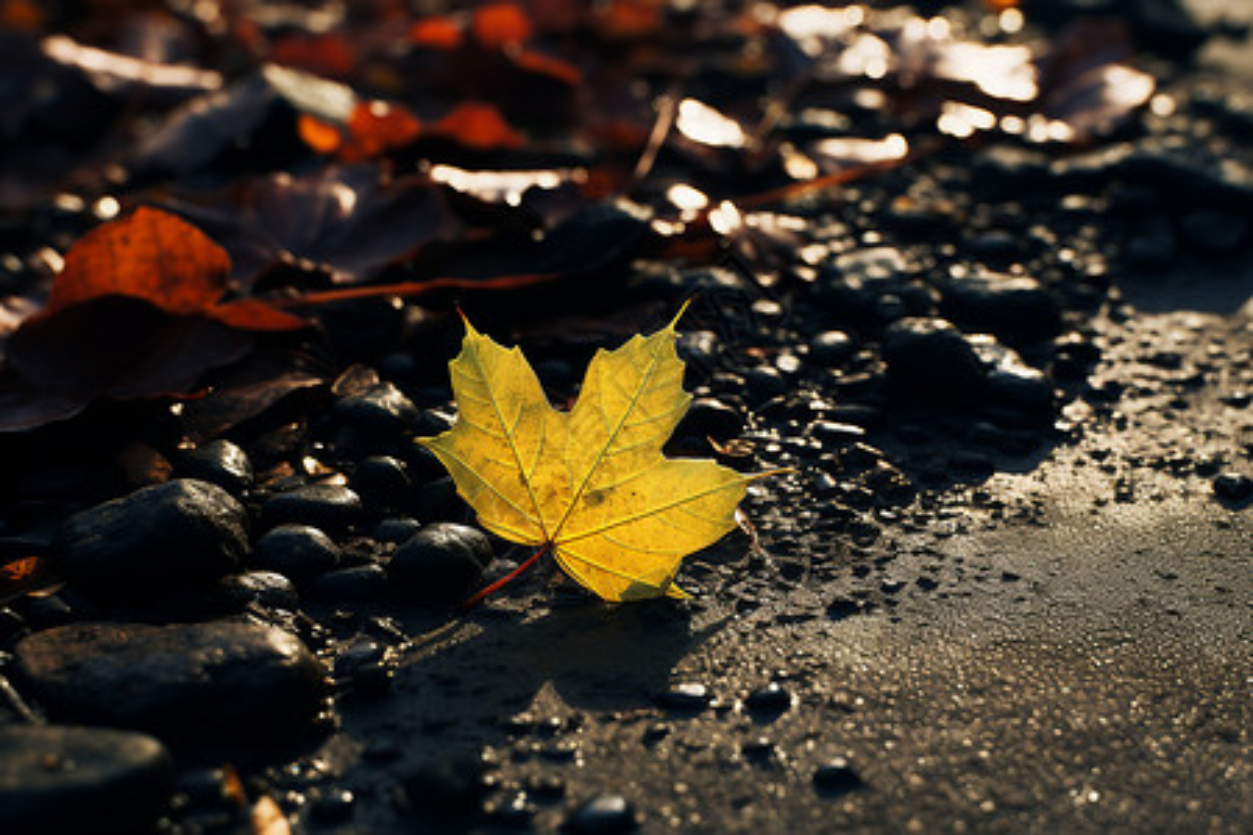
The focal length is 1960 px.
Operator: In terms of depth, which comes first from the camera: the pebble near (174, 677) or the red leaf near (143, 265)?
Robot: the pebble
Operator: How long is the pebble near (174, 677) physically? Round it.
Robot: 7 cm
